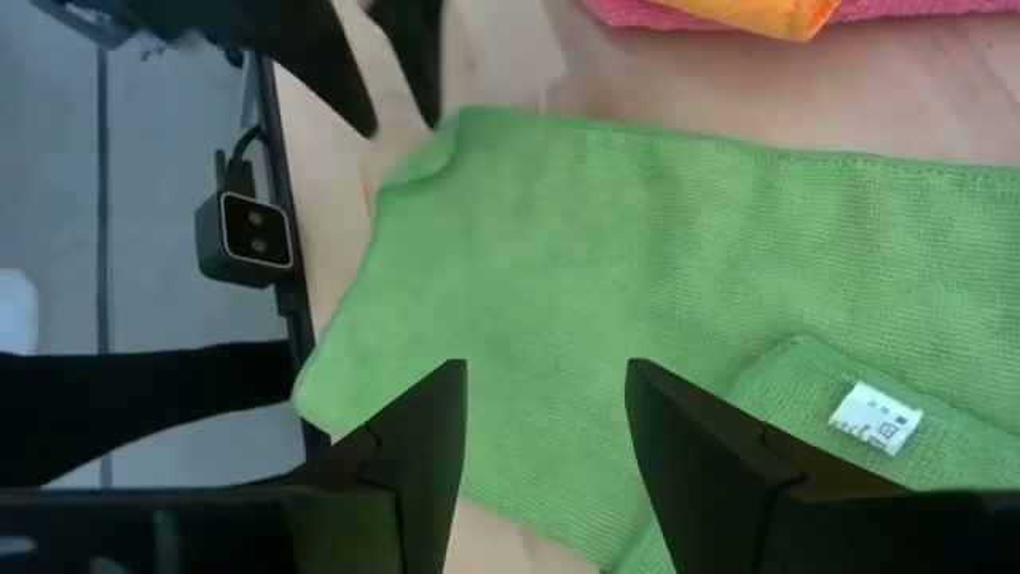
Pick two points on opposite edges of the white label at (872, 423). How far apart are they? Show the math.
Actual span ~ 1.8 cm
Edge pixels: (864, 440), (887, 394)
Apparent span = sqrt((887 - 864)**2 + (440 - 394)**2) = 51 px
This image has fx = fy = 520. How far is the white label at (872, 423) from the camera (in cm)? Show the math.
Depth = focal length * actual span / apparent span = 520 * 1.8 / 51 = 18.4 cm
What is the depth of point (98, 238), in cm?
200.6
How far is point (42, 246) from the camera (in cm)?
219.9
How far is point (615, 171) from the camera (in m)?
0.241
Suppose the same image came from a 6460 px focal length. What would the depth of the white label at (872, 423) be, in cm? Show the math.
Depth = focal length * actual span / apparent span = 6460 * 1.8 / 51 = 228.0 cm
